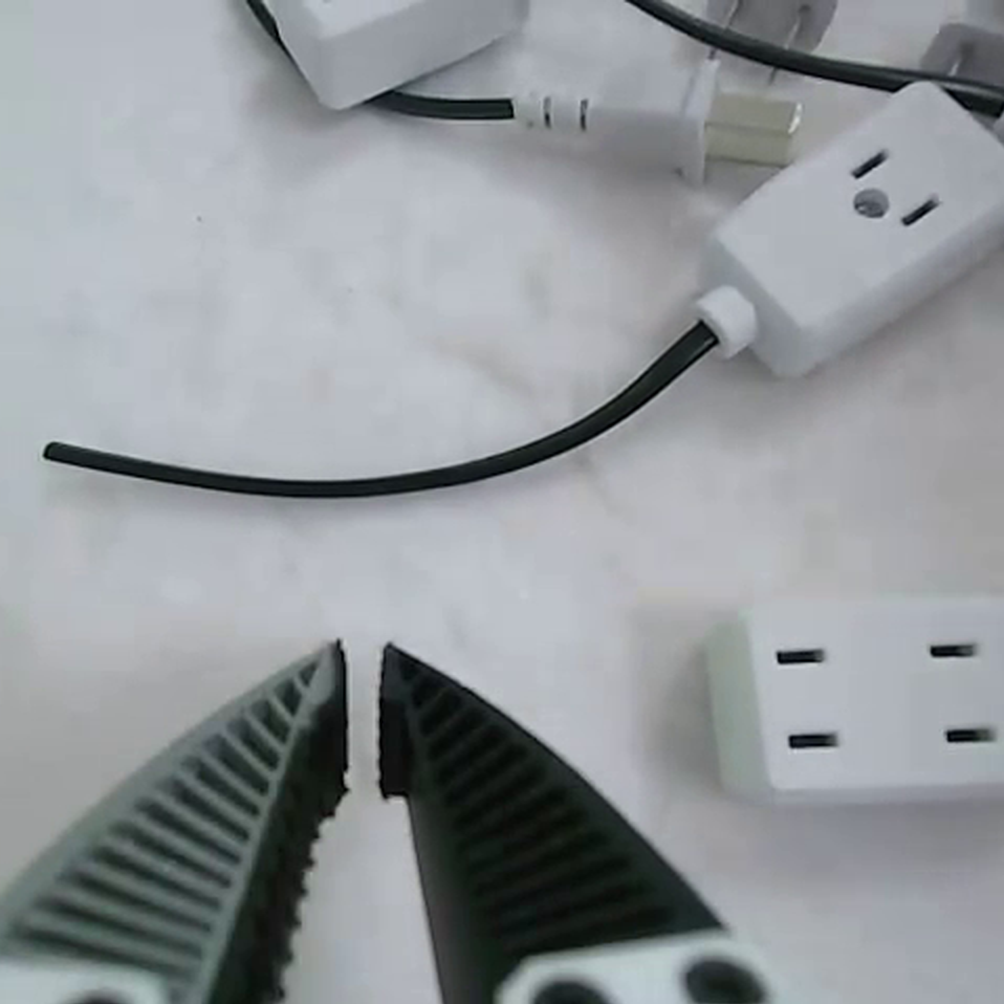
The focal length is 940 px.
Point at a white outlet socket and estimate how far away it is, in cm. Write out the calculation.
Location: (885, 699)
Edges: (886, 598), (893, 801)
Span in the image = √((893 − 886)² + (801 − 598)²) = 203 px
Physical span ≈ 2.9 cm
Depth = focal length × physical span / span in the image = 940 × 2.9 / 203 = 13.4 cm
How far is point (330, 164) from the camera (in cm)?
19.6
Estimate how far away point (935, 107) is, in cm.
15.9
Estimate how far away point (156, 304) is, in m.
0.19
